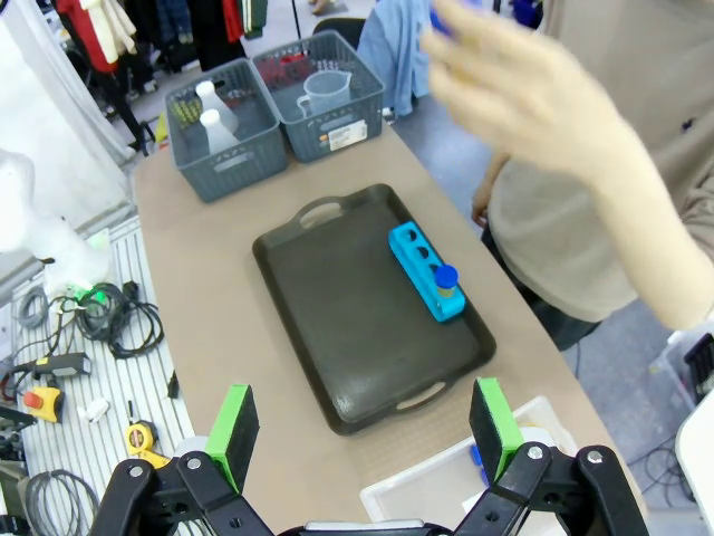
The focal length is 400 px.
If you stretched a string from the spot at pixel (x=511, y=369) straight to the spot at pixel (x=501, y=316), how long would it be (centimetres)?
9.2 centimetres
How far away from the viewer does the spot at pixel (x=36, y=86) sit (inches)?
46.8 inches
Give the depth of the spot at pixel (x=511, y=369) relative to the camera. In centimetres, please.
61.0 centimetres
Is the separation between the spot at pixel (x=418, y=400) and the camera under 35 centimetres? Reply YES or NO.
NO
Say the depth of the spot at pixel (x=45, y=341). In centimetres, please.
83.1 centimetres
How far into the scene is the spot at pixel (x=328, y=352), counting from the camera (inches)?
25.4 inches
